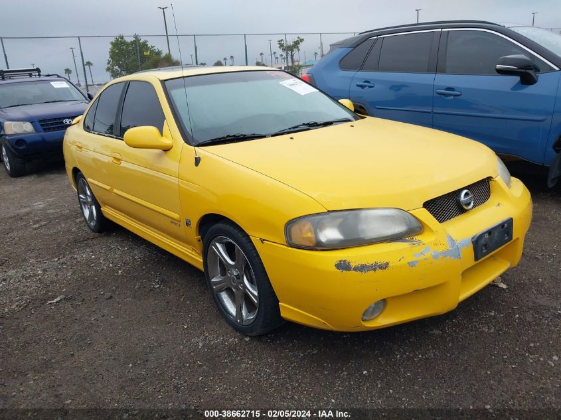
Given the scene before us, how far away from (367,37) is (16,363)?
193 inches

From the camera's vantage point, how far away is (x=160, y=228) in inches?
130

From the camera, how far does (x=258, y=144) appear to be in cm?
274

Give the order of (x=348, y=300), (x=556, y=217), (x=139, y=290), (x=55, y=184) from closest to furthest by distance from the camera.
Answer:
(x=348, y=300) < (x=139, y=290) < (x=556, y=217) < (x=55, y=184)

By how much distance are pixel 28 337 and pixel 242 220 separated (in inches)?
64.5

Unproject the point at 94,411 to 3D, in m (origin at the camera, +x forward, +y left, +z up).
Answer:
(2.20, 0.88, -0.96)

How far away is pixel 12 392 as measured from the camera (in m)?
2.37

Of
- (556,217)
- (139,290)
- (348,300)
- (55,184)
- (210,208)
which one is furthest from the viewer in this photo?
(55,184)

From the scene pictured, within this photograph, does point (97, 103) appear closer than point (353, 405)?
No

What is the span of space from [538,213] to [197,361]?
332 centimetres

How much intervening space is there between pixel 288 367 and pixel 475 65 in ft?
12.0

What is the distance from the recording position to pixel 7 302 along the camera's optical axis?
3.35m

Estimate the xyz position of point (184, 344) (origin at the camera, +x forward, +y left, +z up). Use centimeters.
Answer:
(267, 55, -78)

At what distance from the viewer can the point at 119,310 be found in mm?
3113

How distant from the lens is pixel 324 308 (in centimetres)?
212

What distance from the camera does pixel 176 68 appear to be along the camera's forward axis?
3.76 m

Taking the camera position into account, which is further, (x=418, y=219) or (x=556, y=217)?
(x=556, y=217)

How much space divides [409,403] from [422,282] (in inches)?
21.6

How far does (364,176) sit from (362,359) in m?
0.95

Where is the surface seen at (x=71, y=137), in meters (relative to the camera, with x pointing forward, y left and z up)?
(4.56, 2.06, 0.71)

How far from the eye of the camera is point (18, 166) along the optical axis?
7.79 meters

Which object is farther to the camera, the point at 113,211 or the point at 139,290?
the point at 113,211

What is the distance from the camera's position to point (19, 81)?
340 inches
